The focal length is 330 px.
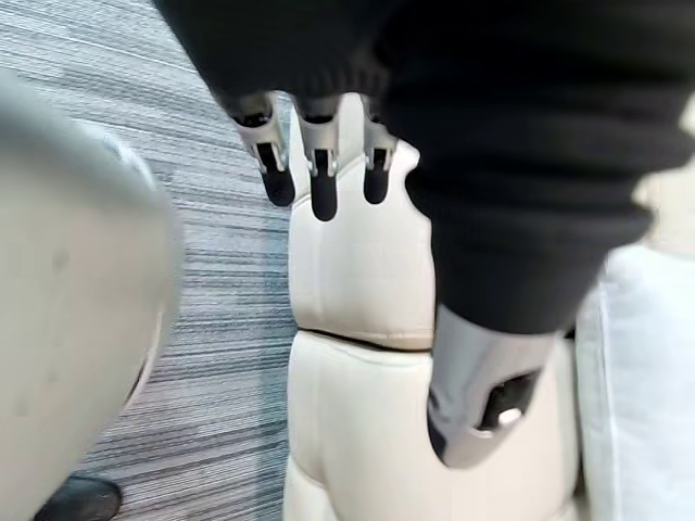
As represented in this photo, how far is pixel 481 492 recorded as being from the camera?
32.1 centimetres

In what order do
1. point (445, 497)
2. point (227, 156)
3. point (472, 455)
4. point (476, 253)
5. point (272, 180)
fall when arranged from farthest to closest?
1. point (227, 156)
2. point (445, 497)
3. point (272, 180)
4. point (472, 455)
5. point (476, 253)

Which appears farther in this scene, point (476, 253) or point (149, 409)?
point (149, 409)

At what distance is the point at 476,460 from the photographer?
0.099 metres

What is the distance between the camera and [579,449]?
1.358 ft

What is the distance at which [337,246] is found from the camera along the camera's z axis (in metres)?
0.388

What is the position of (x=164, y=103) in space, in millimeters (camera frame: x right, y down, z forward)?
(-329, -281, 556)

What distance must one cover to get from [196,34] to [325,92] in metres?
0.028

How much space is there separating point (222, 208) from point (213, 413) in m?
0.356

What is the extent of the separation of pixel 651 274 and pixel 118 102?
0.769 meters

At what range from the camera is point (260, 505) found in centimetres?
58.7

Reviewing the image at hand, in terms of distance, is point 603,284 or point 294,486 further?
point 294,486

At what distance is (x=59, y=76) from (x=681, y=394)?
90.1 centimetres

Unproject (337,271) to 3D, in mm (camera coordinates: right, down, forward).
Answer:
(-25, 3, 388)

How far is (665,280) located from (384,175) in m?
0.367

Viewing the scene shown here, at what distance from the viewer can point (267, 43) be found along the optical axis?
0.216 feet

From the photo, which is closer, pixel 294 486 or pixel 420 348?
pixel 420 348

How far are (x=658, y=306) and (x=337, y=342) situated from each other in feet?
1.175

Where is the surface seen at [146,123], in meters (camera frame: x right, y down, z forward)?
(-0.349, -0.240, 0.539)

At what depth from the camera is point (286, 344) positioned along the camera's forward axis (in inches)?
24.79

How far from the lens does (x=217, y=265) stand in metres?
0.580

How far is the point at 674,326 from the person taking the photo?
342mm

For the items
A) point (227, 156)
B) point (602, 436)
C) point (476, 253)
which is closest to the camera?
point (476, 253)
